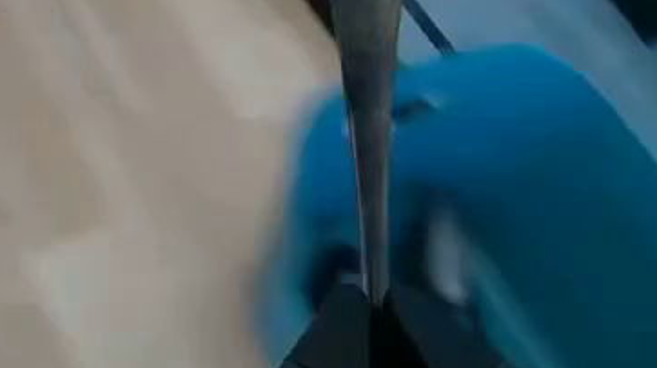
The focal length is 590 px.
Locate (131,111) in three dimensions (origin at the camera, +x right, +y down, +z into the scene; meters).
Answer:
(-0.110, -0.040, 0.328)

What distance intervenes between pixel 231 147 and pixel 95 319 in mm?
126

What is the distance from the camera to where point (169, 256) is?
11.41 inches

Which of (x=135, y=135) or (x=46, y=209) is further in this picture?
(x=135, y=135)

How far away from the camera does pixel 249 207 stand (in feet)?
1.06

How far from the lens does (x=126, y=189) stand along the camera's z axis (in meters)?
0.30

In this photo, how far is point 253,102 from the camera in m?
0.37

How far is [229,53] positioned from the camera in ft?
1.25

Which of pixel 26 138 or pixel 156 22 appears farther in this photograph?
pixel 156 22

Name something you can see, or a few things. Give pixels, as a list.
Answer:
- thin dark utensil (363, 60)

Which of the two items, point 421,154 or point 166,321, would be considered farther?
point 421,154

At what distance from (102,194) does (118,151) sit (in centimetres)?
2.9

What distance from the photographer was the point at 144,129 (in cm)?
32.4

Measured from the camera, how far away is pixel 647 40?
255.4 cm

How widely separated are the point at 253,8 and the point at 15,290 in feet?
0.81

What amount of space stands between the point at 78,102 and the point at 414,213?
0.20 meters

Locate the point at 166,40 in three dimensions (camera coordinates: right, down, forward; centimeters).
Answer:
(-10.0, -8.8, 36.5)

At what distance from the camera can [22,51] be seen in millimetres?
321
